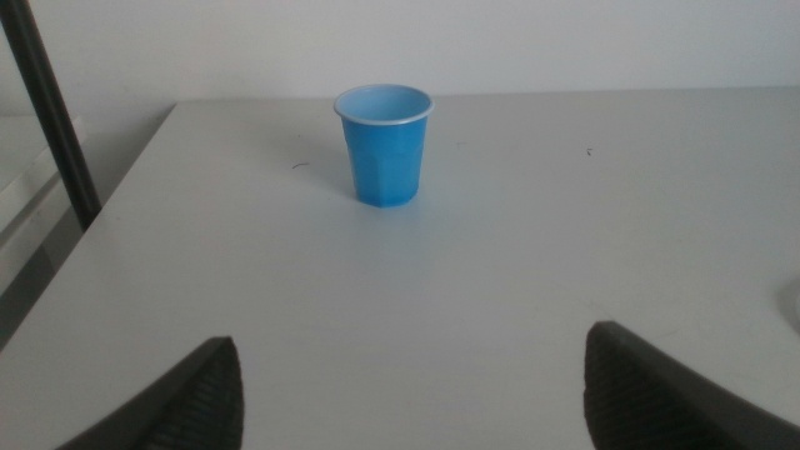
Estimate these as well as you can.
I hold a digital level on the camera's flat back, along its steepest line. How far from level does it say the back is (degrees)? approximately 56 degrees
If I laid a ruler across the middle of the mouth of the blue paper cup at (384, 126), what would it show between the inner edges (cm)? approximately 6.2 centimeters
